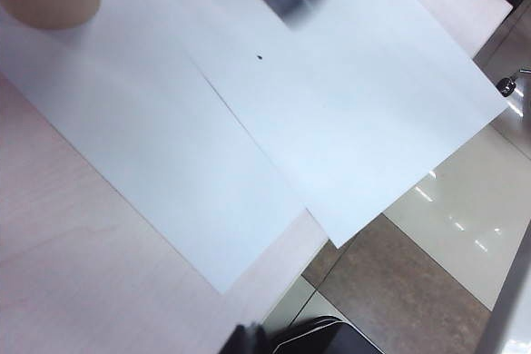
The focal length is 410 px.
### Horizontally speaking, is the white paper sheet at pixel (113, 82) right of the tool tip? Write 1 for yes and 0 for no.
0

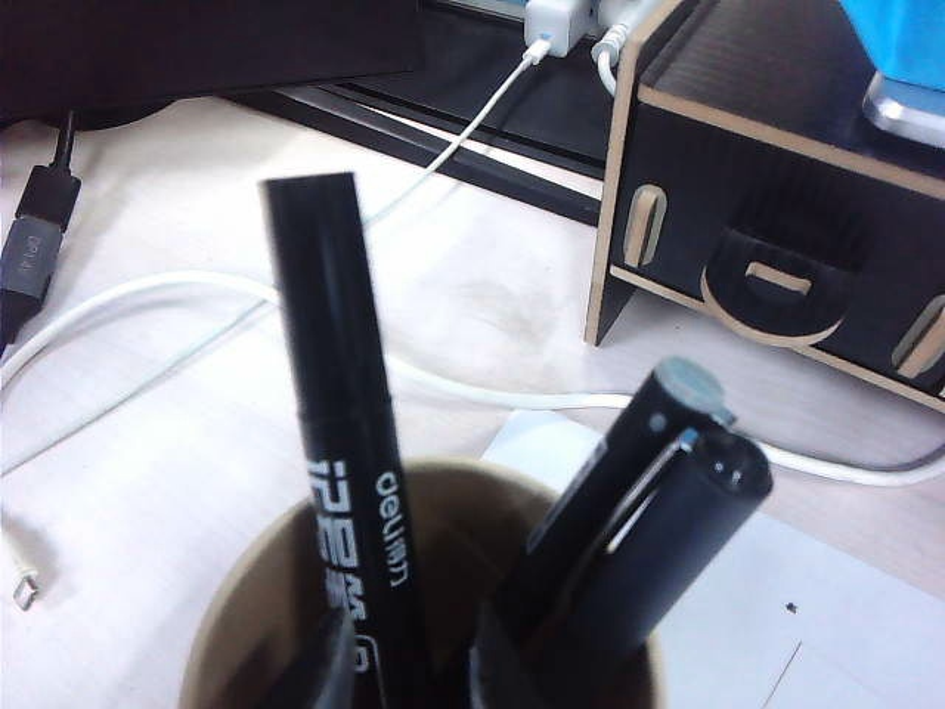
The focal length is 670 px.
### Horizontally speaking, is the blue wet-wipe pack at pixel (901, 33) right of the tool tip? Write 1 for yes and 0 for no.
1

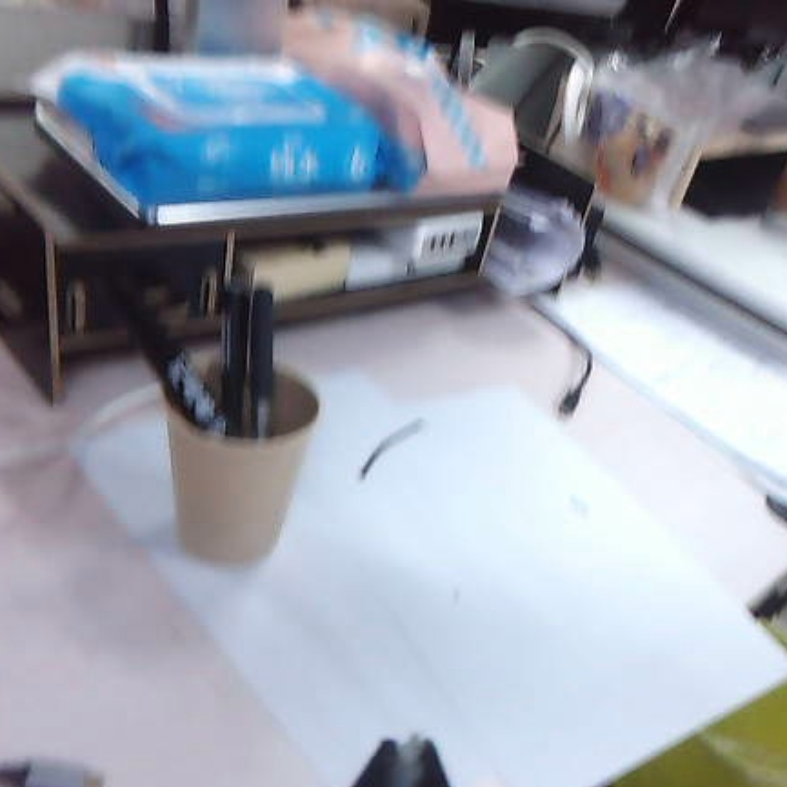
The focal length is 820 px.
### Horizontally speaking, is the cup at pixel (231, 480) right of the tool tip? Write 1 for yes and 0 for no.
0

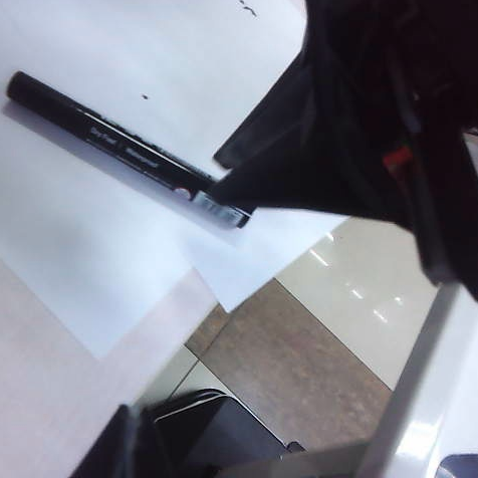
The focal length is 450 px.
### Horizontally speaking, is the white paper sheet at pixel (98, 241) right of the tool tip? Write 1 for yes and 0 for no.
0

